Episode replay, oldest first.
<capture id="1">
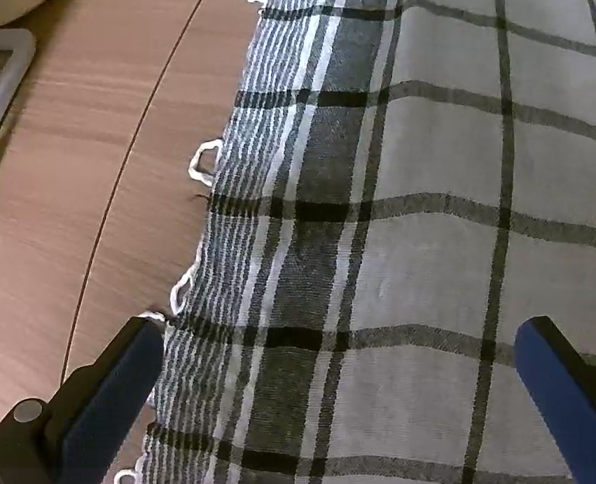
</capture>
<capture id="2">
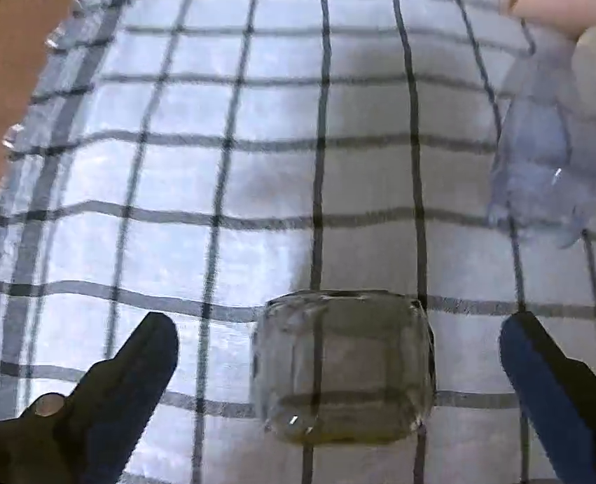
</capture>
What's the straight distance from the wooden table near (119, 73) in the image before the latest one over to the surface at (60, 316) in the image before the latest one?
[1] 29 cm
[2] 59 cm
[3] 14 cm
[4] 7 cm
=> 3
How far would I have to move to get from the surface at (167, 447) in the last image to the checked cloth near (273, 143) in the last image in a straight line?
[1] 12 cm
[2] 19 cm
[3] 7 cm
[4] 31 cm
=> 2
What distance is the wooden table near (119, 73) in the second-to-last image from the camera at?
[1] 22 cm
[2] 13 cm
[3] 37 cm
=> 1
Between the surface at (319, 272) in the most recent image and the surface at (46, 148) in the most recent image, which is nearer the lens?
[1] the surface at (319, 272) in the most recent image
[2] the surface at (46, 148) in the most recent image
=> 1
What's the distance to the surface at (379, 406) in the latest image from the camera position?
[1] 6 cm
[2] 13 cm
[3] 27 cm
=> 2
